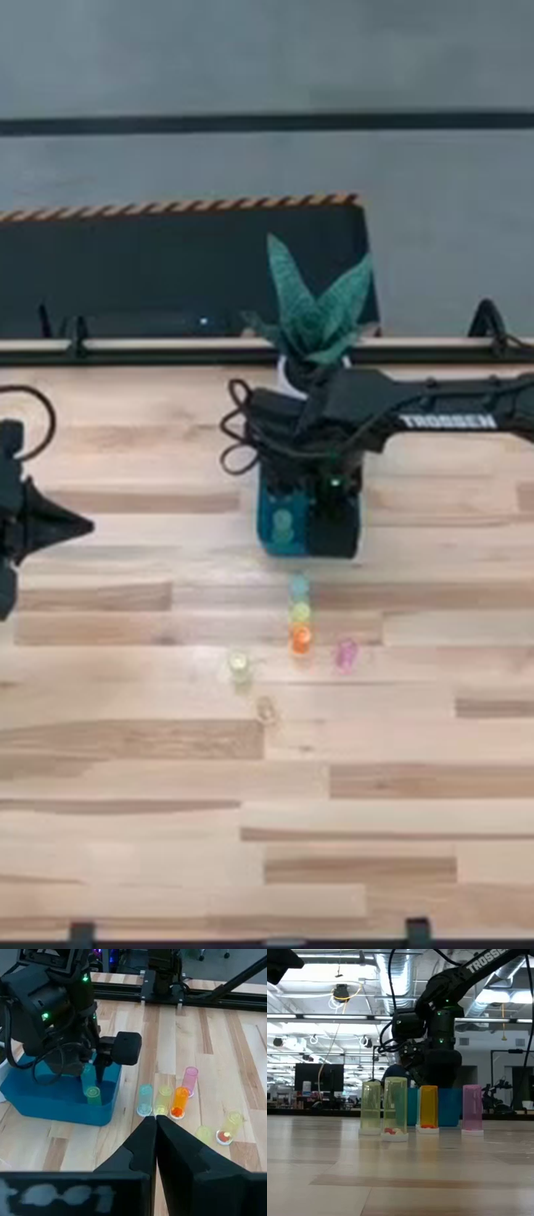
Query: Depth of the teal basket at <57, 1104> from the viewer in cm? No need to be exact. Reply in plain English.
Result: The distance from the camera to the teal basket at <57, 1104> comes out to 38 cm.
Query: Measure the sideways offset of the teal basket at <57, 1104> from the jaws. I need it in cm. No need to be exact. Reply in plain English.
Result: The side offset from the fingertips to the teal basket at <57, 1104> works out to 13 cm to the left.
